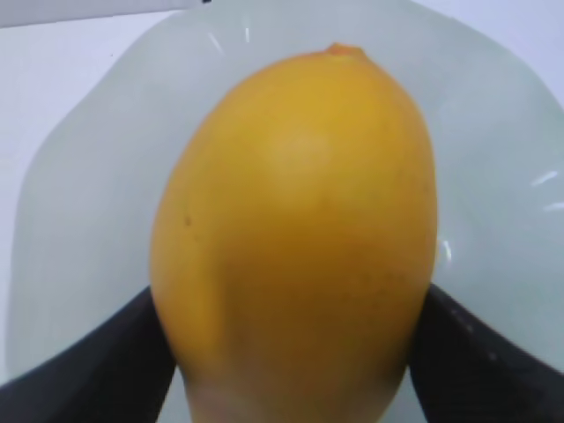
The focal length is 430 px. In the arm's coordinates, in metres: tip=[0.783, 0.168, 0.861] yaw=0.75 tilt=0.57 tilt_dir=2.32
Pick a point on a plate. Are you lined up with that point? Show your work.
Plate: at (79, 203)
Spot straight below the gripper: (292, 324)
Gap right in the image: about -0.082 m
Gap up in the image: about 0.042 m
Image right, in the arm's axes = (cos(yaw), sin(yaw)) = (cos(0.75), sin(0.75)) = (0.732, 0.682)
Image up, in the arm's axes = (-sin(yaw), cos(yaw)) = (-0.682, 0.732)
Move = gap right * image right + gap up * image up = -0.082 * (0.732, 0.682) + 0.042 * (-0.682, 0.732) = (-0.089, -0.025) m
Target = tip + move = (0.783, 0.168) + (-0.089, -0.025) = (0.694, 0.143) m
Length of the move = sqrt((-0.089)^2 + (-0.025)^2) = 0.092 m
Lined up (within 0.02 m)? 0.092 >= 0.02, so no
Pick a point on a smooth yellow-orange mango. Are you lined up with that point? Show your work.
Smooth yellow-orange mango: at (294, 238)
Spot straight below the gripper: (292, 324)
Gap right in the image: about -0.001 m
Gap up in the image: about 0.018 m
Image right, in the arm's axes = (cos(yaw), sin(yaw)) = (cos(0.75), sin(0.75)) = (0.732, 0.682)
Image up, in the arm's axes = (-sin(yaw), cos(yaw)) = (-0.682, 0.732)
Move = gap right * image right + gap up * image up = -0.001 * (0.732, 0.682) + 0.018 * (-0.682, 0.732) = (-0.013, 0.012) m
Target = tip + move = (0.783, 0.168) + (-0.013, 0.012) = (0.770, 0.180) m
Length of the move = sqrt((-0.013)^2 + 0.012^2) = 0.018 m
Lined up (within 0.02 m)? 0.018 < 0.02, so yes
